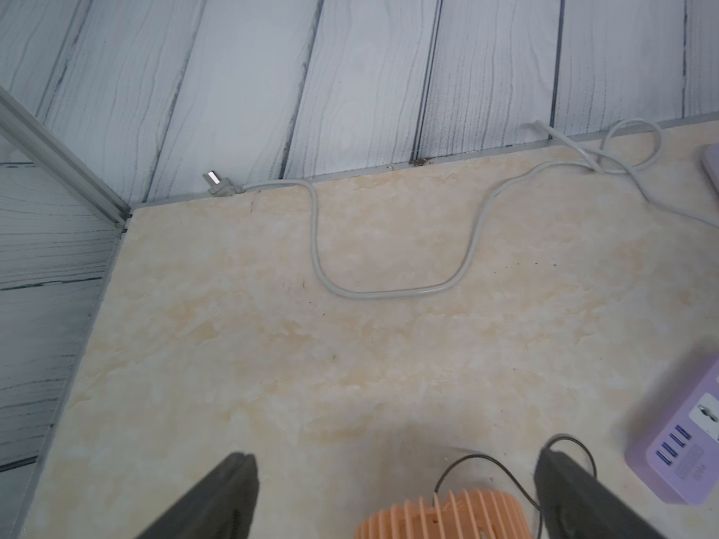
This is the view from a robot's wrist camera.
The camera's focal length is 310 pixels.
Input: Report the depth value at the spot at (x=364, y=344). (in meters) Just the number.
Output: 0.359
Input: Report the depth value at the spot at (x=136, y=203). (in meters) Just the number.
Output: 0.497
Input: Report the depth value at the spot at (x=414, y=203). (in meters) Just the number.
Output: 0.455
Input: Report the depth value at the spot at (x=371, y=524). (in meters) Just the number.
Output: 0.202
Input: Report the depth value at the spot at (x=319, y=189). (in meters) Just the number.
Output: 0.489
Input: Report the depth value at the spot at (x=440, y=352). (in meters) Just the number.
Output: 0.344
